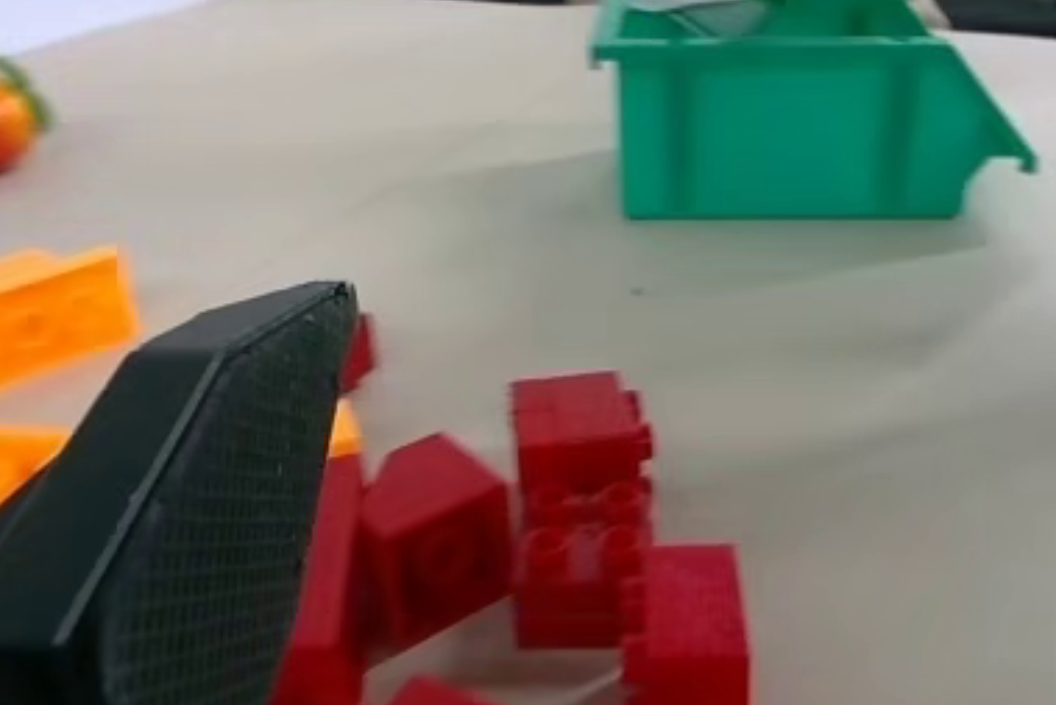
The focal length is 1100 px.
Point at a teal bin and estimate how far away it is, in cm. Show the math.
Location: (895, 143)
Endpoints: (619, 103), (993, 103)
Size in the image = 993 − 619 = 374 px
True size ≈ 14.4 cm
Depth = focal length × true size ÷ size in the image = 1100 × 14.4 ÷ 374 = 42.4 cm
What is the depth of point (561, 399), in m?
0.274
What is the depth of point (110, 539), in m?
0.061
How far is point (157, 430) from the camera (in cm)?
6.9
